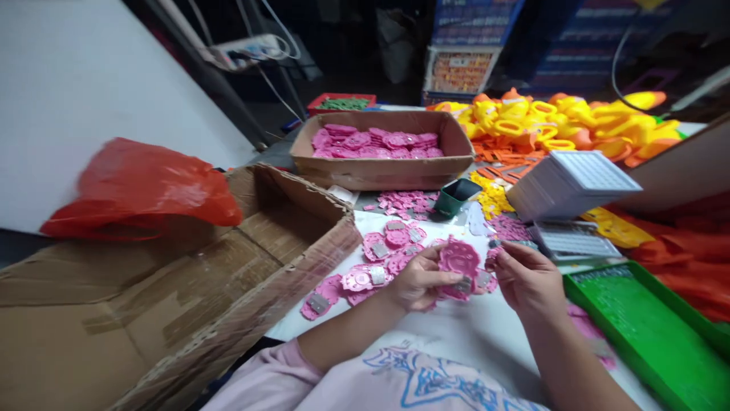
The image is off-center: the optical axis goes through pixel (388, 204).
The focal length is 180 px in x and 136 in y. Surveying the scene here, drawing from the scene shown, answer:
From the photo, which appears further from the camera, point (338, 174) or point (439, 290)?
point (338, 174)

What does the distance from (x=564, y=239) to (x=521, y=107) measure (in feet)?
1.83

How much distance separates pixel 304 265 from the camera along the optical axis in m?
0.26

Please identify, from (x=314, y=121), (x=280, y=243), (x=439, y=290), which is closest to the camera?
(x=439, y=290)

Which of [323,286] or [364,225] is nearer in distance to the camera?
[323,286]

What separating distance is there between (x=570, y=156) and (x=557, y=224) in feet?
0.62

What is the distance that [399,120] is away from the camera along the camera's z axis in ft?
1.88

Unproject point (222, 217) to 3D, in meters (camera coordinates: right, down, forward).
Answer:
(-0.288, 0.030, 0.313)

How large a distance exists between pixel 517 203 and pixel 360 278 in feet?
1.44

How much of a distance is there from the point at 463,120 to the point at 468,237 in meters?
0.63

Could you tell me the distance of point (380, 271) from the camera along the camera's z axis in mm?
351

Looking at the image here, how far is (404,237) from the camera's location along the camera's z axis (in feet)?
1.29

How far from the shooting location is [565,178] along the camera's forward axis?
0.33 m

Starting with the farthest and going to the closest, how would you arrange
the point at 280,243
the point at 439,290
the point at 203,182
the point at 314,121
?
the point at 314,121
the point at 280,243
the point at 203,182
the point at 439,290

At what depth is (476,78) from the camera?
5.161 ft

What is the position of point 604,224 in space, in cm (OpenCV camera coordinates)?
(48.7, 6.1, 41.2)

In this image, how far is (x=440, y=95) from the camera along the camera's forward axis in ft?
5.68

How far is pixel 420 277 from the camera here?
0.742 feet

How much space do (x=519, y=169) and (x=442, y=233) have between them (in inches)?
15.81

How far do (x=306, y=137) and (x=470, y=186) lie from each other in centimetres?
46.2

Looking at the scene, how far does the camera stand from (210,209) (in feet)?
0.96

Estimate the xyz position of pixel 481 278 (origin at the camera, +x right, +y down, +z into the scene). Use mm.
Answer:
(177, 188, 348)
